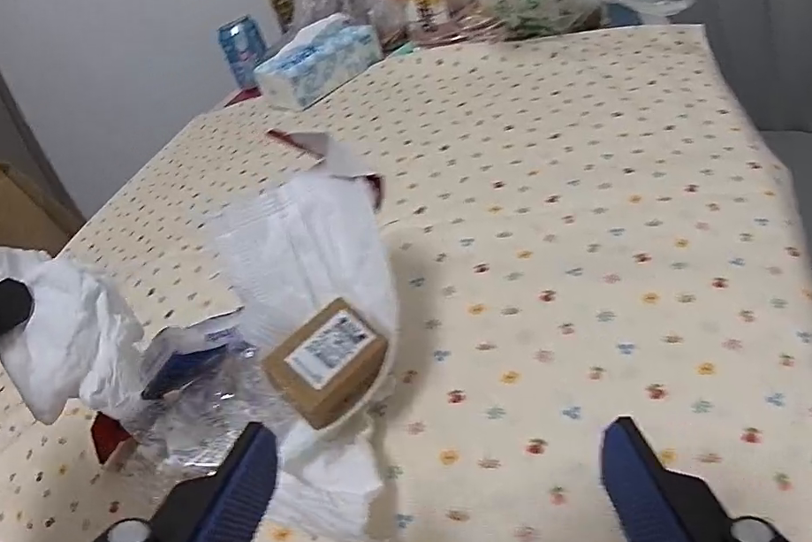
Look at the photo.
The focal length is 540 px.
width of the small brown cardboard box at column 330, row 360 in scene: 4.6cm
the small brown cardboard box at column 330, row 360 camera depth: 21.5cm
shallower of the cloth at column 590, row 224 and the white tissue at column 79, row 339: the white tissue
